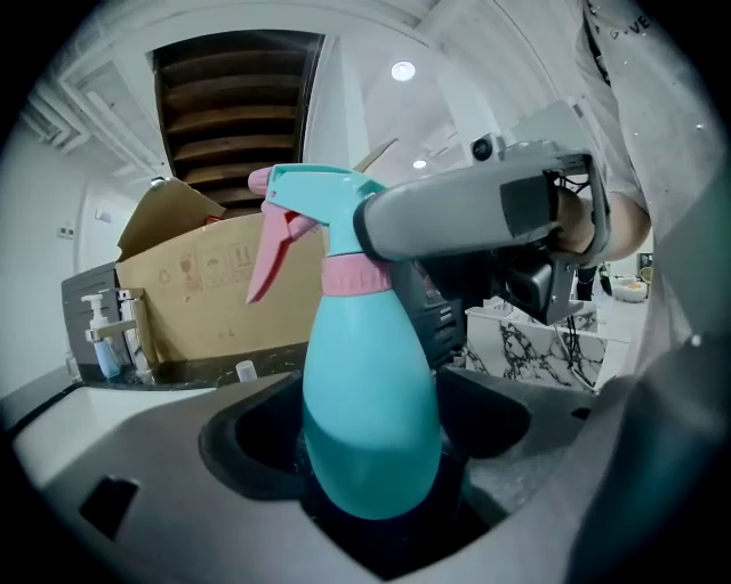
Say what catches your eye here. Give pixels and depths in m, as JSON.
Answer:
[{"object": "pink collar", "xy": [348, 274], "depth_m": 0.073}]

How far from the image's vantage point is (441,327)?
92.6 cm

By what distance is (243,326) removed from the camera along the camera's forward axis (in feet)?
0.994

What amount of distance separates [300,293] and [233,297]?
0.442 feet

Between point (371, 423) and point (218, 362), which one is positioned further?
point (218, 362)

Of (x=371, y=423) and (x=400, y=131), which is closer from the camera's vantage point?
(x=371, y=423)

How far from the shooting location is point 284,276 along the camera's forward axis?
316 mm

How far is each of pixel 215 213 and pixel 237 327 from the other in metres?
0.570

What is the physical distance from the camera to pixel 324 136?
2.815ft

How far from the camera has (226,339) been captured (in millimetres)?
293

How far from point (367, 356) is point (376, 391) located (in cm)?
1.7

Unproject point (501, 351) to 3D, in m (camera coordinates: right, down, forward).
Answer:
(0.446, 0.210, 0.471)

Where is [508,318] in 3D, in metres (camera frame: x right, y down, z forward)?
(0.444, 0.094, 0.452)

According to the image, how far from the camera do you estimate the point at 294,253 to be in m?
0.314

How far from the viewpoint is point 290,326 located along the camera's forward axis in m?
0.343

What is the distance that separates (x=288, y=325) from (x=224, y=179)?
75.20 inches

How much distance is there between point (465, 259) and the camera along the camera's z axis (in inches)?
4.65

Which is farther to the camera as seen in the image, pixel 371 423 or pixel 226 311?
pixel 226 311
